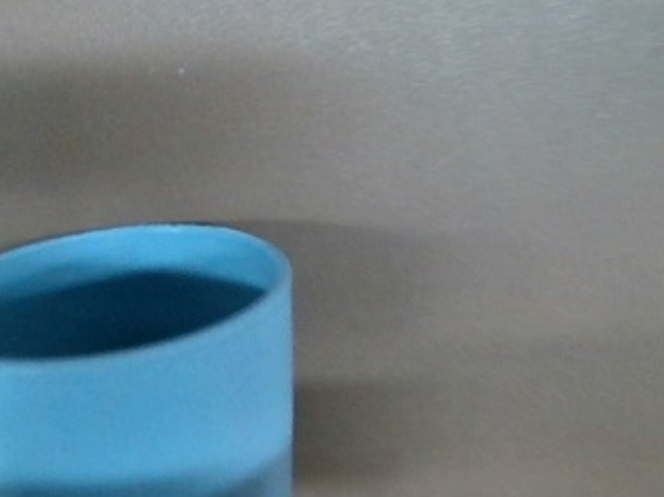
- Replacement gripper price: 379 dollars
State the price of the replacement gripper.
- 379 dollars
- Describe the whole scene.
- A blue, round, open-topped container that looks like a cup sits at the lower left, cut off by the edges of the photo. Its inside is in dark shadow. Behind it is a plain grey-brown surface with soft shadows across it.
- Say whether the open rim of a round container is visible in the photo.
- Yes, it is.
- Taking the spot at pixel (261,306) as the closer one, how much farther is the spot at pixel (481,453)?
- 59 millimetres
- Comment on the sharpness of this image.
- The image is soft and slightly blurry, with visible grain.
